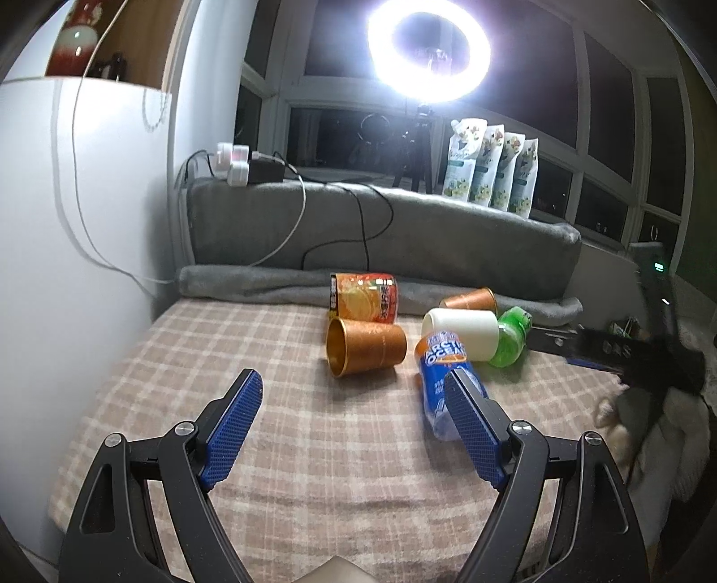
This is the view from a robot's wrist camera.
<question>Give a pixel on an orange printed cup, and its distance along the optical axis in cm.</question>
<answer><364, 297>, 38 cm</answer>
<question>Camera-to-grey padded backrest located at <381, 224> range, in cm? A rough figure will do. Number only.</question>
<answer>46</answer>
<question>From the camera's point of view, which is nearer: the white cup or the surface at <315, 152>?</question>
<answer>white cup</answer>
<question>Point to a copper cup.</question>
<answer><364, 347></answer>
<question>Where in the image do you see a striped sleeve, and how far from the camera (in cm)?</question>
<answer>No striped sleeve in this image</answer>
